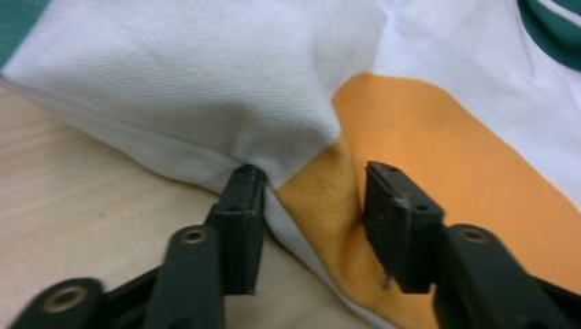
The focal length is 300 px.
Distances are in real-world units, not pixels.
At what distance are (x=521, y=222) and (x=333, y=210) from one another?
124 millimetres

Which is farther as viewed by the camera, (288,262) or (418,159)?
(418,159)

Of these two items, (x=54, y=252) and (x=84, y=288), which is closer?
(x=84, y=288)

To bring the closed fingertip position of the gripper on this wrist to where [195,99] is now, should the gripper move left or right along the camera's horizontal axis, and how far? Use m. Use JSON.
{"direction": "left", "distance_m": 0.041}

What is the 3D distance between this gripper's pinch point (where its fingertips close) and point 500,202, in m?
0.115

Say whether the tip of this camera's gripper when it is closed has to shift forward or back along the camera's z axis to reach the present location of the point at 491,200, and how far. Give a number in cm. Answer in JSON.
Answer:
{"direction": "forward", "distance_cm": 4.6}

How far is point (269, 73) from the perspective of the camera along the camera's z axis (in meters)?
0.099

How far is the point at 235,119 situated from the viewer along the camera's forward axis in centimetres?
9.7

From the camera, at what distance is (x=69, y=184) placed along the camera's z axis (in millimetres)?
107

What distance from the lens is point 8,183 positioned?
4.02 inches

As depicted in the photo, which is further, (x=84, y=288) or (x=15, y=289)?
(x=15, y=289)

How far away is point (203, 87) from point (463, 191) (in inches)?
5.51

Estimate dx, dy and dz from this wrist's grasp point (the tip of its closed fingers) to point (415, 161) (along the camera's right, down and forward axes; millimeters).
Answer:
(56, -9, 42)

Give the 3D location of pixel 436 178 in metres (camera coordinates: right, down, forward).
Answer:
(0.076, 0.007, 0.155)

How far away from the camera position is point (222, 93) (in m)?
0.098

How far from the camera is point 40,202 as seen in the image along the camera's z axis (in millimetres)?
102

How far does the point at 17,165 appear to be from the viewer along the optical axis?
0.105 m

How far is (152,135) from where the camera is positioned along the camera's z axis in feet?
0.287

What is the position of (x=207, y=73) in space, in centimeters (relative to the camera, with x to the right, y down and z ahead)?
(-2.7, -3.0, 9.8)

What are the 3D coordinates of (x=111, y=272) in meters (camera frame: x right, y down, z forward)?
(-0.053, 0.032, 0.087)

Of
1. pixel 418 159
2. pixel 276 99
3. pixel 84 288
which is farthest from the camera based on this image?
pixel 418 159

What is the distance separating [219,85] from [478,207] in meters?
0.141

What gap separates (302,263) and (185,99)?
7.2 cm

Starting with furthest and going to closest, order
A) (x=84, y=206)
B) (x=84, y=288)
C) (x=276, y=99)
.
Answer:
(x=84, y=206) → (x=276, y=99) → (x=84, y=288)

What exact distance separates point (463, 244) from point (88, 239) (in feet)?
0.371

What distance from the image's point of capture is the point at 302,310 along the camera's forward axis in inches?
4.13
